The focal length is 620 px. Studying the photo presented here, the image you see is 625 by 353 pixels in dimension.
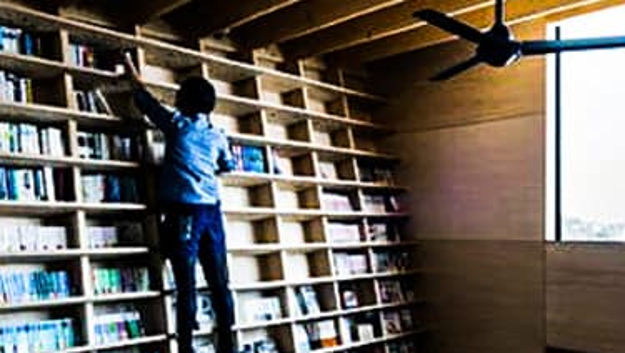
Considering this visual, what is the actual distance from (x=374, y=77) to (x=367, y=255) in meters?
1.60

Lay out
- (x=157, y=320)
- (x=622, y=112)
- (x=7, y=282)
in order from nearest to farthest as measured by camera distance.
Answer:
1. (x=7, y=282)
2. (x=157, y=320)
3. (x=622, y=112)

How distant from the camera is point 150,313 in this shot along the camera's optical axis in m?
3.50

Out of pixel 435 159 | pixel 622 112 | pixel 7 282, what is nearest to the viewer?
pixel 7 282

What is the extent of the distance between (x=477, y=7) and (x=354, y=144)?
1644 millimetres

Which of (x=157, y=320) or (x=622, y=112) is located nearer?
(x=157, y=320)

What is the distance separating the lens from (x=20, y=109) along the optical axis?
10.0 feet

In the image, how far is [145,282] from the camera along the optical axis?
11.3ft

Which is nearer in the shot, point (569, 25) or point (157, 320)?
point (157, 320)

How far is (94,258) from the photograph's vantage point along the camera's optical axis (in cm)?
333

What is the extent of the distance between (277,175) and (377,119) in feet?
4.96

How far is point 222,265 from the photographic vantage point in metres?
3.51

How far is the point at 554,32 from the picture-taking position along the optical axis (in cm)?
458

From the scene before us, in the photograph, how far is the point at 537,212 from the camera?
4.37m

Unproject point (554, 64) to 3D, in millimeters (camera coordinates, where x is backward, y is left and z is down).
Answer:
(-4438, -1717, -793)

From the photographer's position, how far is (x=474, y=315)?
4.70 meters

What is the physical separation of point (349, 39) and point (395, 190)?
4.68ft

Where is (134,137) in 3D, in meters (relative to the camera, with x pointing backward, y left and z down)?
(-3.60, 1.02, -0.22)

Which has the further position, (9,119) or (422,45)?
(422,45)

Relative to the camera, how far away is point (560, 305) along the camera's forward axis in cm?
418

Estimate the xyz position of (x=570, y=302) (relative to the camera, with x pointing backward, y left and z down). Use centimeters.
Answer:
(-414, -174, 85)

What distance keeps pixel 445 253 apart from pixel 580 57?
175 cm

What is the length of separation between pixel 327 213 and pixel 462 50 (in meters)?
1.67
